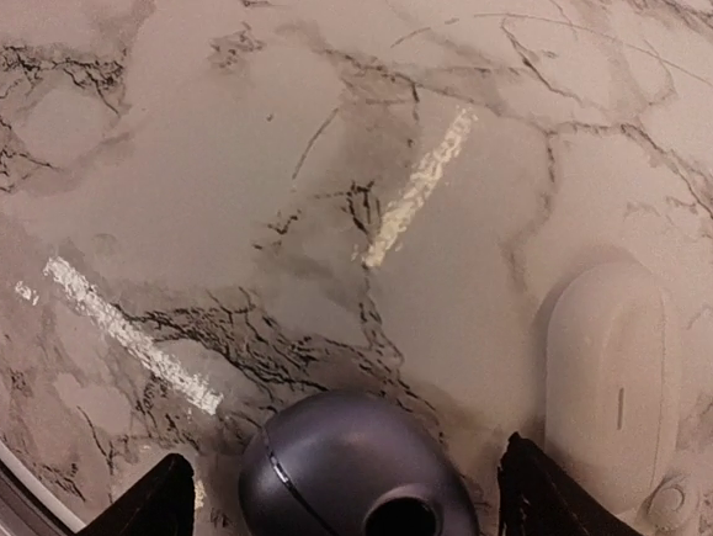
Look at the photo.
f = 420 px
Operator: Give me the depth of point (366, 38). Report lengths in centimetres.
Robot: I'd estimate 11.0 centimeters.
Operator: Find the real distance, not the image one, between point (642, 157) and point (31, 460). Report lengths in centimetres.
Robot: Around 21.6 centimeters, point to point.
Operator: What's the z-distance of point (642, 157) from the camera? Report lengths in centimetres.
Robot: Looks like 11.1 centimeters.
